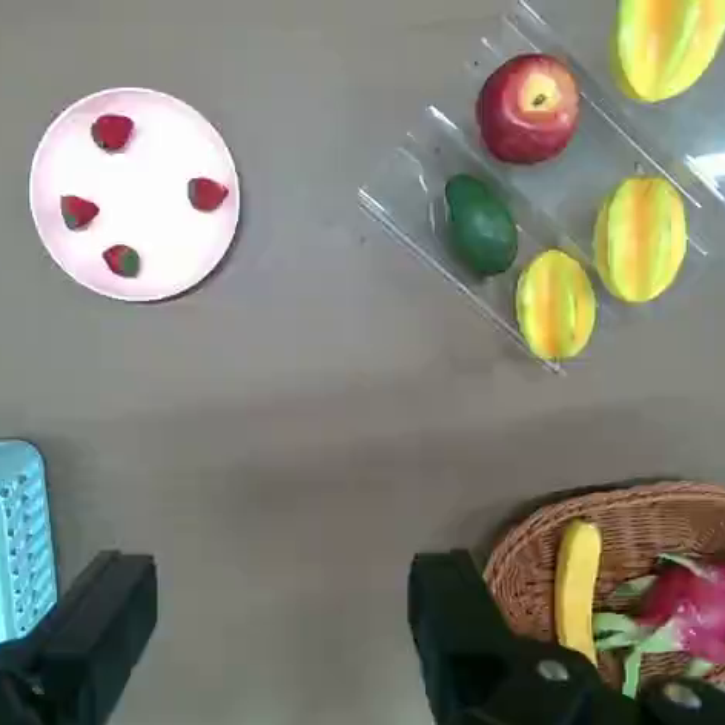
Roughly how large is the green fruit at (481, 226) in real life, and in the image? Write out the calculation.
Real size: about 8.6 cm
Edges: (478, 180), (486, 275)
Apparent size = sqrt((486 - 478)^2 + (275 - 180)^2) = 95 px
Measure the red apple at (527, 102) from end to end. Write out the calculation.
Real size: about 7.8 cm
Edges: (527, 54), (527, 163)
Apparent size = 163 - 54 = 109 px
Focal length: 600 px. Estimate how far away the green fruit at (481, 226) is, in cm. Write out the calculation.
Depth = focal length * real size / apparent size = 600 * 8.6 / 95 = 54.3 cm
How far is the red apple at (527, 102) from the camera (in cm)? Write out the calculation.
Depth = focal length * real size / apparent size = 600 * 7.8 / 109 = 42.9 cm
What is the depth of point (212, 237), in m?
0.586
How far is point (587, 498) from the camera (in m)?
0.609
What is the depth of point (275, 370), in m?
0.624
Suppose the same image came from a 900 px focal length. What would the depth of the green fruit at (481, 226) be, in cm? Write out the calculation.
Depth = focal length * real size / apparent size = 900 * 8.6 / 95 = 81.5 cm
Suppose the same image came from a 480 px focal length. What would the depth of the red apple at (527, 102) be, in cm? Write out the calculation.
Depth = focal length * real size / apparent size = 480 * 7.8 / 109 = 34.3 cm
